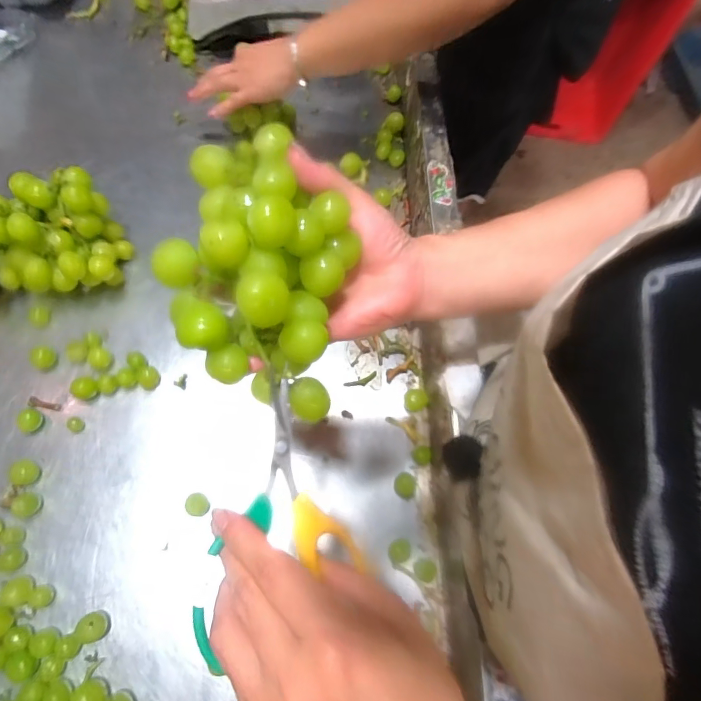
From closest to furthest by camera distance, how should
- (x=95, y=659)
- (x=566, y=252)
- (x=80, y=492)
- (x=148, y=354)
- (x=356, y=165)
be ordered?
(x=566, y=252), (x=95, y=659), (x=80, y=492), (x=148, y=354), (x=356, y=165)

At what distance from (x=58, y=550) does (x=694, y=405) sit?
508mm

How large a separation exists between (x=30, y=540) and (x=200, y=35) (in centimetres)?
72.2

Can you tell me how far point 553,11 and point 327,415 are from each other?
24.80 inches

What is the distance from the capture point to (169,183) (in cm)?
64.5

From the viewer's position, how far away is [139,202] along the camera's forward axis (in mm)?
609

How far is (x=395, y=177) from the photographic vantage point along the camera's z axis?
0.640 m

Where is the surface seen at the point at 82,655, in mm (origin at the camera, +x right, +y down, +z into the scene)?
(-242, 275, 355)

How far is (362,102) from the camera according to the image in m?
0.725

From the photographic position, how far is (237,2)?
2.094 ft

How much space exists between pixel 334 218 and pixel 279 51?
40.3 cm

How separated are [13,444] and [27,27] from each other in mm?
655

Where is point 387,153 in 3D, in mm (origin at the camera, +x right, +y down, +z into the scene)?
(50, -280, 635)

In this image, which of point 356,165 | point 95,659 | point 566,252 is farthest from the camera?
point 356,165

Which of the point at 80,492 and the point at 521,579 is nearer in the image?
the point at 521,579

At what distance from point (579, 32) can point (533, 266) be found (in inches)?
22.59

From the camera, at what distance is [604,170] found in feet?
6.055

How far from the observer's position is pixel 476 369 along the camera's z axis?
1.403ft

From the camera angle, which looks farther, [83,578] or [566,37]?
[566,37]

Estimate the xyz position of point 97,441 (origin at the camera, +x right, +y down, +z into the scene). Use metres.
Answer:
(-0.282, 0.101, 0.450)

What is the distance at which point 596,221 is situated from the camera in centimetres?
31.2

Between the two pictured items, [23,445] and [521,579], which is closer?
[521,579]

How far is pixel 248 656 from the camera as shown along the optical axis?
16.5 centimetres
